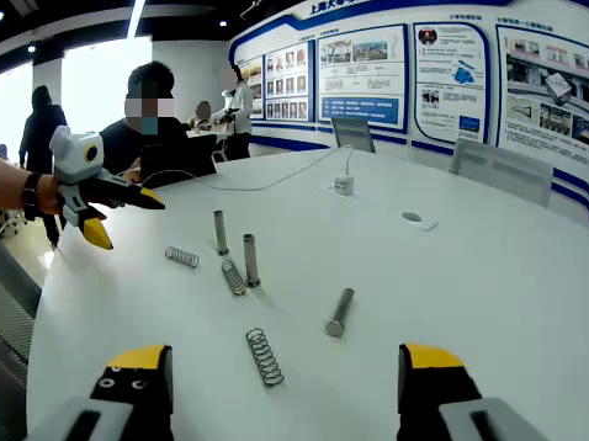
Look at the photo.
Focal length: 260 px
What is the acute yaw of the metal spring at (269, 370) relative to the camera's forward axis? 24°.
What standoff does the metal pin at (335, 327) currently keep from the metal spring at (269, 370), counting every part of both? 2 inches.
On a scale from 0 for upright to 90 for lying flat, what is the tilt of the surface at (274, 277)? 90°.
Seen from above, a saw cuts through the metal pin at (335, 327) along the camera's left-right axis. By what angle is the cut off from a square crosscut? 20°.
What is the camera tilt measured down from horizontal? 24°.
